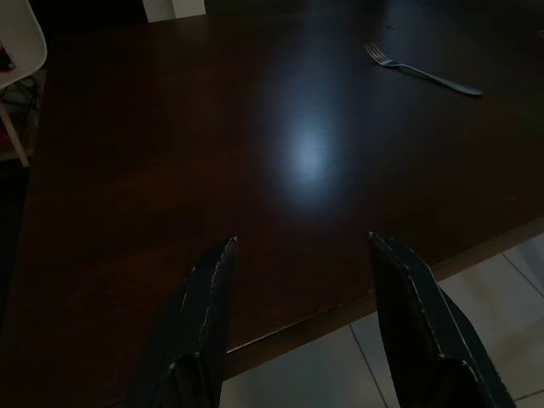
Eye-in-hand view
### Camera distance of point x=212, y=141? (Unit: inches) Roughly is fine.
13

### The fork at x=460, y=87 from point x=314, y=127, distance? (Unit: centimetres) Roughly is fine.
19

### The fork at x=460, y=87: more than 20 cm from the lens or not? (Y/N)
Y

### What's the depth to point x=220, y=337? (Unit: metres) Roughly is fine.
0.08

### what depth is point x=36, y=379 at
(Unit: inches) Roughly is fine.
7

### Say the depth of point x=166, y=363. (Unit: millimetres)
65

